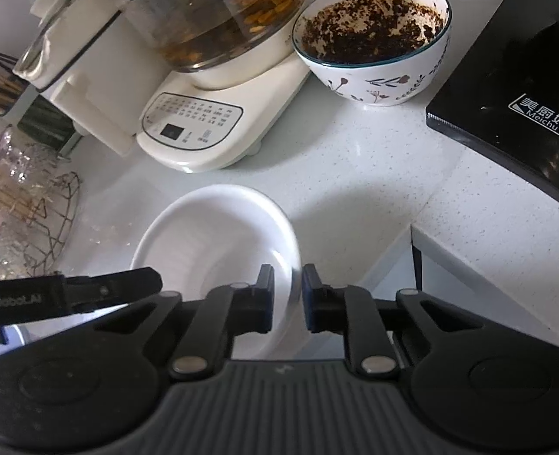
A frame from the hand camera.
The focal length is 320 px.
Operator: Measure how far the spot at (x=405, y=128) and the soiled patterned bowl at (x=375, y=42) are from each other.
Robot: 8.9 centimeters
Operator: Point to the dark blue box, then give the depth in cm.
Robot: I can't tell, because I don't see any dark blue box.
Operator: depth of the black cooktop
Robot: 15.7 centimeters
